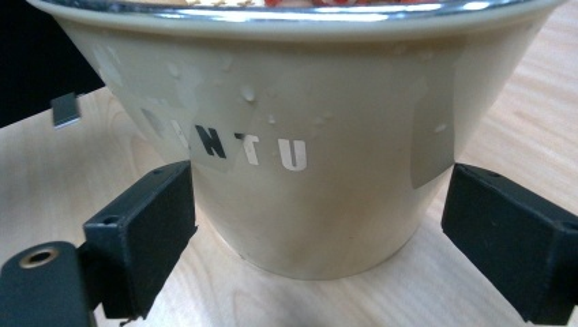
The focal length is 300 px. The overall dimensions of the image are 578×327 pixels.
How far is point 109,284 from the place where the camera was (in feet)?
0.207

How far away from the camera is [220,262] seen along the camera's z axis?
0.157 m

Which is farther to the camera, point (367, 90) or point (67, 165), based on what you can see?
point (67, 165)

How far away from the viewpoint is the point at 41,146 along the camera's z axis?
23.8 cm

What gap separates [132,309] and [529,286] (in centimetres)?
8.6

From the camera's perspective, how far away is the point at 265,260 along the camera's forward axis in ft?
0.461

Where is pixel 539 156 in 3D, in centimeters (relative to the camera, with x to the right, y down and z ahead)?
(15.7, -0.4, 18.4)

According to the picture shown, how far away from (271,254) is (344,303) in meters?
0.042

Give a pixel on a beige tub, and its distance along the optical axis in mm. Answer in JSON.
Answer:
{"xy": [300, 157], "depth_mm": 78}

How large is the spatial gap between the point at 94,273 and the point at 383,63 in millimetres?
70

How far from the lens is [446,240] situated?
0.504 ft

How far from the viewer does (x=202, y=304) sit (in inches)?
5.63

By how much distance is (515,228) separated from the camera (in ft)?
0.217

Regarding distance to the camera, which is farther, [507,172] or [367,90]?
[507,172]

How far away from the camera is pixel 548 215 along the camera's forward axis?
6.1 centimetres

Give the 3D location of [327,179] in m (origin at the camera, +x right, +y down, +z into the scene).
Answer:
(0.011, 0.005, 0.085)

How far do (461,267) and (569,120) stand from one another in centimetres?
14.6

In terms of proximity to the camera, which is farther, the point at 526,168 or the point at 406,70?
the point at 526,168
